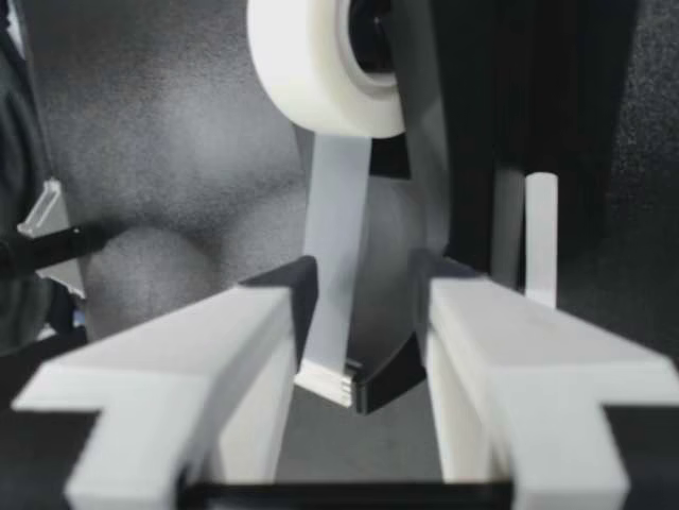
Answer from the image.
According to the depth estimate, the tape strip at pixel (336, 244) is 16.3 cm from the camera.
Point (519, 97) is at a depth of 17.5 cm.
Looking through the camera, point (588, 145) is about 17.6 cm away.
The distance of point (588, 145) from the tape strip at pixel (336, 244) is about 7.2 cm.
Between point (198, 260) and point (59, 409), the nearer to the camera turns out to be point (59, 409).
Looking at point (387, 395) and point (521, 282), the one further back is point (521, 282).
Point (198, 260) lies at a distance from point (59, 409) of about 26.4 cm.
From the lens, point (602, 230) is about 18.1 cm away.
